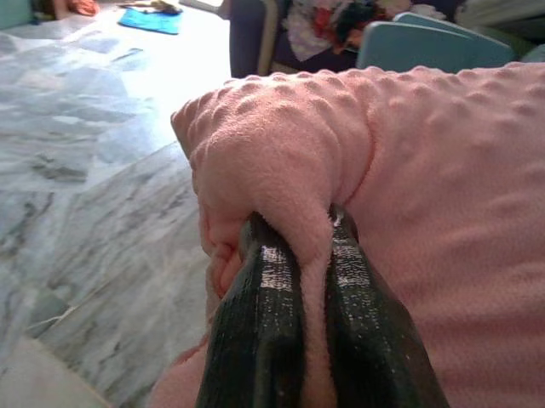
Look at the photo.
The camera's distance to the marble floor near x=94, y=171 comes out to 1209 mm.
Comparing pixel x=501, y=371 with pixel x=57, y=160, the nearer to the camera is pixel x=501, y=371.
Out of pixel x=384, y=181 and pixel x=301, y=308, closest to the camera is pixel x=301, y=308.
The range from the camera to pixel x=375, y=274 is 67 mm.
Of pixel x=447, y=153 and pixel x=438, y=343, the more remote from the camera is pixel x=447, y=153.
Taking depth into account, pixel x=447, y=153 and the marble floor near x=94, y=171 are 1292 mm apart.
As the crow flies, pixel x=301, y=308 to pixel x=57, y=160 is 1391 mm.
